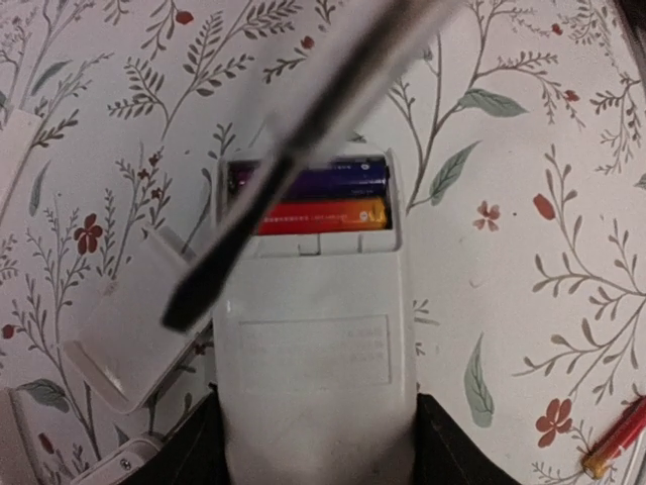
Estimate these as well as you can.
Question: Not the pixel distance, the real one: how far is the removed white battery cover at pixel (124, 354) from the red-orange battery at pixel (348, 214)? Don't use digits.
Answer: nine centimetres

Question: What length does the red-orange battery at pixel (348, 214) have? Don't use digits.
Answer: three centimetres

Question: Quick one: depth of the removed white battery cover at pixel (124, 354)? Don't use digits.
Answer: ten centimetres

